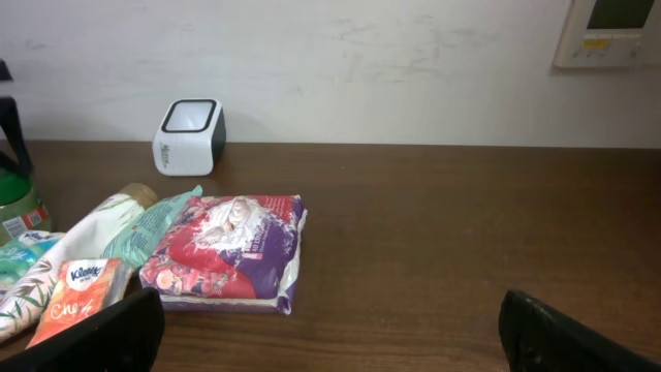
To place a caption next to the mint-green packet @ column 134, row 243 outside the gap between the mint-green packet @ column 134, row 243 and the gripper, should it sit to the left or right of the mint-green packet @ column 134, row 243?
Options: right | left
left
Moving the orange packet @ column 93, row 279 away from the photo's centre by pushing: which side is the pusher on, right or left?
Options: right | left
right
